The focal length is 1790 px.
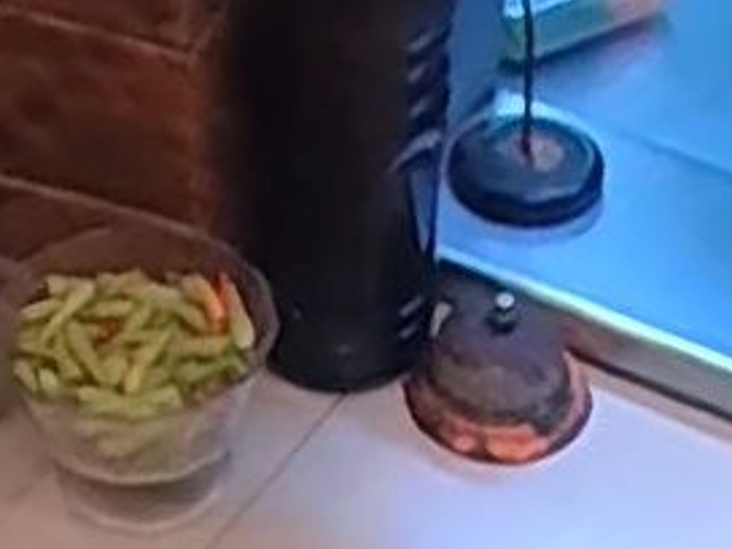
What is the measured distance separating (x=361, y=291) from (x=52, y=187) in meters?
0.13

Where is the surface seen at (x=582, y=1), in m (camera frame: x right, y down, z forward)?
(0.122, -0.153, 1.011)

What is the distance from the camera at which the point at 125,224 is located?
2.255ft

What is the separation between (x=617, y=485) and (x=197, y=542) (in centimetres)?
17.0

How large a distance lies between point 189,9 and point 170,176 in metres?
0.07

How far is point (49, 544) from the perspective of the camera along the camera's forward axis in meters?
0.68

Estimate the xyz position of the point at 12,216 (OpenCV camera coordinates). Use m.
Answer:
(-0.140, -0.023, 0.712)

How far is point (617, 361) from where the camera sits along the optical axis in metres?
0.72

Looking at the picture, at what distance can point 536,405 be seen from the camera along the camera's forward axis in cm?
71.7

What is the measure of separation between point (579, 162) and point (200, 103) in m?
0.23

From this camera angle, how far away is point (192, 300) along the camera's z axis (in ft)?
2.23

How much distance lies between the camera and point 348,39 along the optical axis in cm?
65.1

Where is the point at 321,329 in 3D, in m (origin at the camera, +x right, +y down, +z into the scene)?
(-0.018, 0.022, 0.726)

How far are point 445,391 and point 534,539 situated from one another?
2.80 inches

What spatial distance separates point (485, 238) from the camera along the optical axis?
0.77 meters

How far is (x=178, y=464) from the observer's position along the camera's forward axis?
0.65m

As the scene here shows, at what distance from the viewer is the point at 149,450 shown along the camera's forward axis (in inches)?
25.28

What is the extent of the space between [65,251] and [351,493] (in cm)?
15.0
